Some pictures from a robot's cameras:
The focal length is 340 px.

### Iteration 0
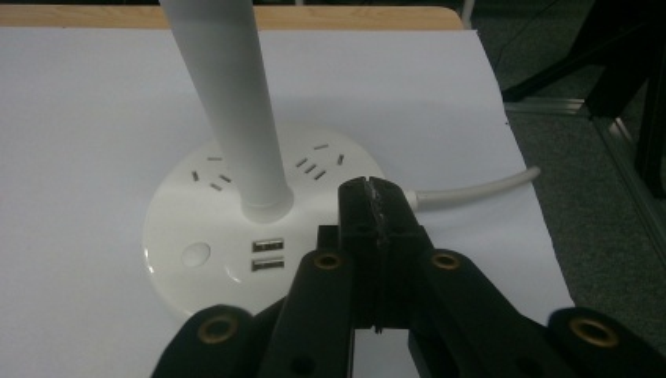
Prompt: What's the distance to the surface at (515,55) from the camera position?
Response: 1373 millimeters

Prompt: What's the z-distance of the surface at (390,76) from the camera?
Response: 275 millimeters

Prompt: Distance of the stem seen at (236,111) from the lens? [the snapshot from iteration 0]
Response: 110 millimeters


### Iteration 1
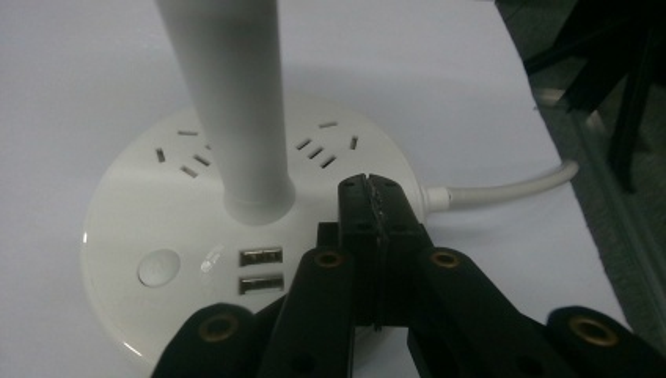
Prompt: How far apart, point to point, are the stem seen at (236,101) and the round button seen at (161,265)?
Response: 60 millimeters

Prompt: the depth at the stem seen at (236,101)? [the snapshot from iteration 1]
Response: 77 millimeters

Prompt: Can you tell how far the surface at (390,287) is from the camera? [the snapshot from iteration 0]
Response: 78 millimeters

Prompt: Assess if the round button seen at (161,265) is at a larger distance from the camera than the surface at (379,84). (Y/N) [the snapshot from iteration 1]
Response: N

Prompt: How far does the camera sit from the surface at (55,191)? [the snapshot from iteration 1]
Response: 151 millimeters

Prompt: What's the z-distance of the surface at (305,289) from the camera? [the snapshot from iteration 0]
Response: 64 millimeters

